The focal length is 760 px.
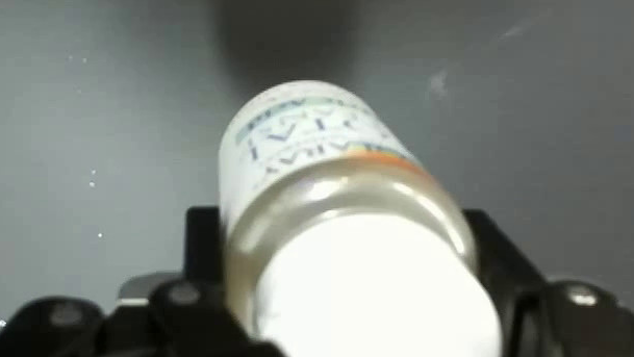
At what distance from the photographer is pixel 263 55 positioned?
0.274m

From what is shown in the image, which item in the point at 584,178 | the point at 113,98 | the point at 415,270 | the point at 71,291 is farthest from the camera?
the point at 584,178

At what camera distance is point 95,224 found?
0.930ft

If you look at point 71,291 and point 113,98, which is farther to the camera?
point 71,291

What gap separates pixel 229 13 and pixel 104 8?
44 millimetres

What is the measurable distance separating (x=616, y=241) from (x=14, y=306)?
24.2 cm

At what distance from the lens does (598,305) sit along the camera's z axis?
130 mm

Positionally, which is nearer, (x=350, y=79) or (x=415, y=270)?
(x=415, y=270)

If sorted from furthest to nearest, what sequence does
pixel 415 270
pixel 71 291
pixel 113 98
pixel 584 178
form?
pixel 584 178
pixel 71 291
pixel 113 98
pixel 415 270

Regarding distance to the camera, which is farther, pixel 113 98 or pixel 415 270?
pixel 113 98

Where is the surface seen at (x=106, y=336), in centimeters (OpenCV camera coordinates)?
(-3.3, 2.5, 11.6)

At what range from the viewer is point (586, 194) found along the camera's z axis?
1.041 ft

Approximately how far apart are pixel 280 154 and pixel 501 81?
160 mm

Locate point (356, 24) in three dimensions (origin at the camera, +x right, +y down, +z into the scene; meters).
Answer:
(0.013, -0.055, 0.277)

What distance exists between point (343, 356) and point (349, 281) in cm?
1.3

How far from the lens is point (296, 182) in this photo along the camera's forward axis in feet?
0.475

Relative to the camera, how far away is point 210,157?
0.926ft

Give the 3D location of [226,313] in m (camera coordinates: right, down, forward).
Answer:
(-0.014, 0.021, 0.117)

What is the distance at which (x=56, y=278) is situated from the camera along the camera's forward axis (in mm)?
288

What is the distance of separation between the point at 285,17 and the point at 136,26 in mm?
53

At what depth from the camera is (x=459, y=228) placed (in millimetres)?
150

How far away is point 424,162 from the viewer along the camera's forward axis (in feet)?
0.985

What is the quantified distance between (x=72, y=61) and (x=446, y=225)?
0.544 ft
